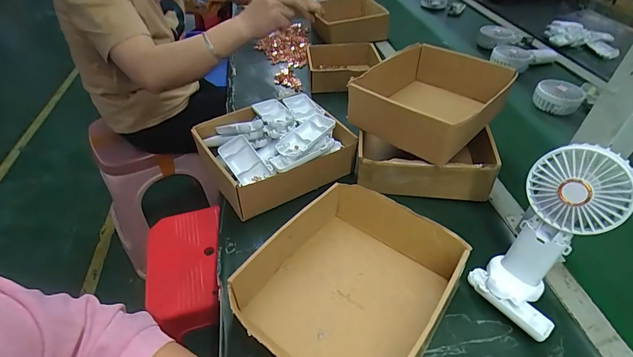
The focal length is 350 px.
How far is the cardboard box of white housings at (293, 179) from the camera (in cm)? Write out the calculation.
Edges: (212, 181), (342, 123)
Actual size: about 23.1 cm
Size in the image = sqrt((342 - 212)^2 + (181 - 123)^2) = 142 px
Depth = focal length * actual size / size in the image = 350 * 23.1 / 142 = 56.9 cm
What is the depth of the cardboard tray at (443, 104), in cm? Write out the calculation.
Edges: (367, 70), (487, 125)
Actual size: about 20.9 cm
Size in the image = sqrt((487 - 367)^2 + (125 - 70)^2) = 132 px
Depth = focal length * actual size / size in the image = 350 * 20.9 / 132 = 55.4 cm
